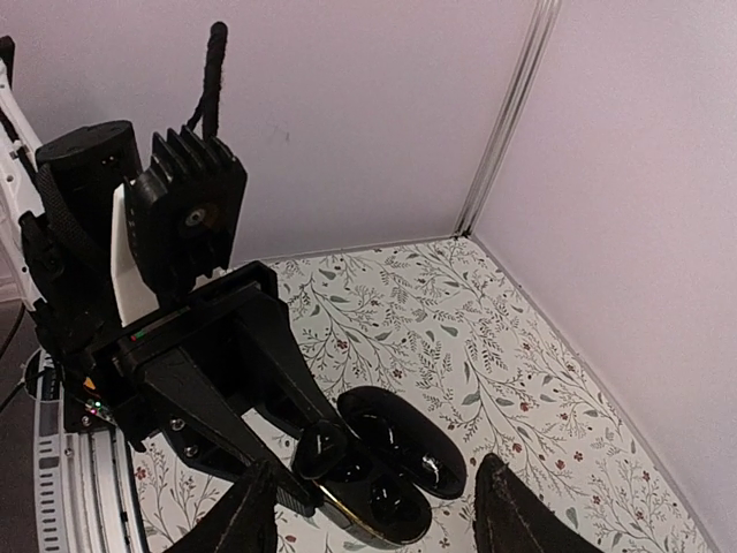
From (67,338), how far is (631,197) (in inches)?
31.07

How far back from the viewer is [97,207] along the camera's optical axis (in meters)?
0.16

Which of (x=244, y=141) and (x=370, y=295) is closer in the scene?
(x=244, y=141)

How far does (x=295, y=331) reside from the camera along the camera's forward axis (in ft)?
1.84

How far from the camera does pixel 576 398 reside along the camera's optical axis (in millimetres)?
563

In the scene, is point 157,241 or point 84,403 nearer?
point 157,241

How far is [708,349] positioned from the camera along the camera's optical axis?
0.42 metres

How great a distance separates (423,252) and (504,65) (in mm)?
408

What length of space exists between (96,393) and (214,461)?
0.37 meters

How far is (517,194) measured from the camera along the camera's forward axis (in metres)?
0.75

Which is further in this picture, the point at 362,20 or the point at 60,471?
the point at 362,20

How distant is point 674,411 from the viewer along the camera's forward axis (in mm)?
477

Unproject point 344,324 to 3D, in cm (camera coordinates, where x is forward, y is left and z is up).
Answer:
(59.1, 3.8, -7.6)

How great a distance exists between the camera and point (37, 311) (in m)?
0.30

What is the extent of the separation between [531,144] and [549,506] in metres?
0.63

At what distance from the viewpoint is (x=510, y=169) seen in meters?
0.75

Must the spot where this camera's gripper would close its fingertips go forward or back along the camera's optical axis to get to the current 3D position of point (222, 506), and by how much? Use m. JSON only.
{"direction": "back", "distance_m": 0.026}

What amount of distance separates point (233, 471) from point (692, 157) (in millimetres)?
645

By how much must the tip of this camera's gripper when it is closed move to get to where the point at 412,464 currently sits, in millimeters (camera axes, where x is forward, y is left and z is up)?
(25, -13, -10)

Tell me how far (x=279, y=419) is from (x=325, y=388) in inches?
13.38

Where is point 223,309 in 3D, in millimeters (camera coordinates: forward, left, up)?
(157, 61, -15)

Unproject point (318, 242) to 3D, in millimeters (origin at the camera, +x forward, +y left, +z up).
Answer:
(759, 100, 61)

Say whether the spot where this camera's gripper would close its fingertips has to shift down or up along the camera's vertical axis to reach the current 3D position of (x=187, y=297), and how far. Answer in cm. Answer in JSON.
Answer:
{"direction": "up", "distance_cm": 4.2}

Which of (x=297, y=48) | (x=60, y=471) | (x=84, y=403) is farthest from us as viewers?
(x=297, y=48)

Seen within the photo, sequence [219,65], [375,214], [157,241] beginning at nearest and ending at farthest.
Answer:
1. [157,241]
2. [219,65]
3. [375,214]

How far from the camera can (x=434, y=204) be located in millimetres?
822

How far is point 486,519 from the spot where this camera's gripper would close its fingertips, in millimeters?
31
